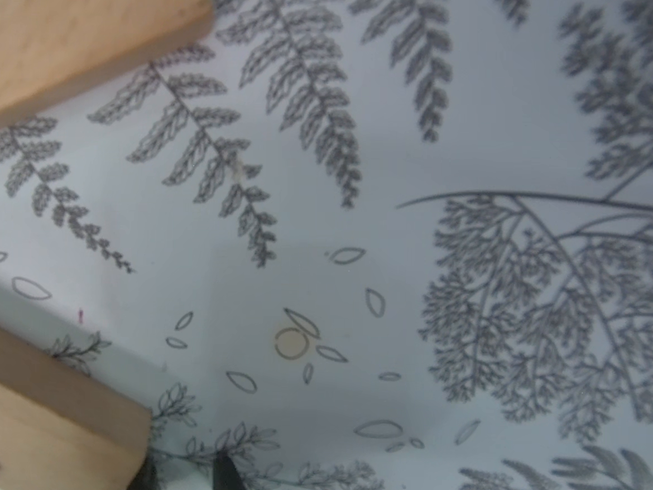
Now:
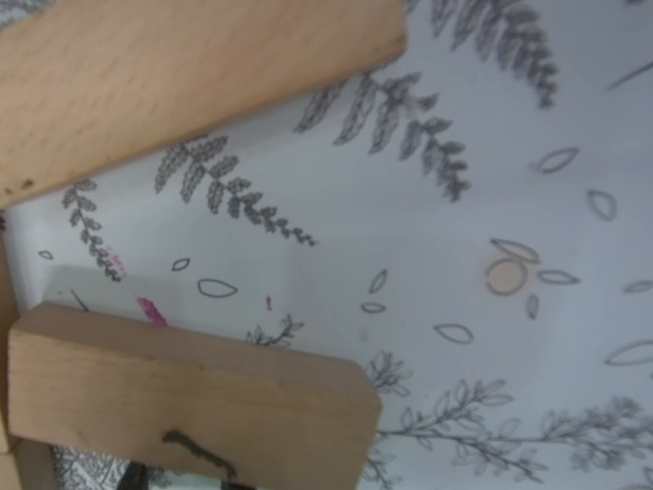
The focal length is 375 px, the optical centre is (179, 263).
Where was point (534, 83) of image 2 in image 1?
[341, 183]
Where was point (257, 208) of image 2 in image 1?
[81, 222]
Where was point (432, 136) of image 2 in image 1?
[251, 203]
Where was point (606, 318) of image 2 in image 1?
[361, 397]
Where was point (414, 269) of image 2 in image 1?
[216, 317]
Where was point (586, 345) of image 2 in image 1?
[342, 415]
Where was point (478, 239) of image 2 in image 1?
[274, 305]
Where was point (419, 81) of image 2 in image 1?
[247, 149]
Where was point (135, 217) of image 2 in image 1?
out of view
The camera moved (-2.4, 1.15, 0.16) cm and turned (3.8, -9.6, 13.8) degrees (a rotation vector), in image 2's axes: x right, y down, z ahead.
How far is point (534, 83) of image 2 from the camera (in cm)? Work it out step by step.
In image 1: (341, 183)
Lens distortion: small, but non-square pixels can throw off triangulation
Depth by eye ≈ 6.7 cm
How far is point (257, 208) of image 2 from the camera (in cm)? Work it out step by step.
In image 1: (81, 222)
Lens distortion: small
Corrected for the turn = (81, 222) rotated by (-3.8, 9.6, -13.8) degrees = (142, 264)
Disparity in x = 142 − 257 = -115 px
Pixels from centre = 142 − 179 = -37 px
Depth = (focal length × move right − pixels from centre × move ahead) / disparity = (375 × (-2.4) − (-37) × 0.16) / (-115) = (-900 − (-5.92)) / (-115) = -894.08 / (-115) = 7.8 cm
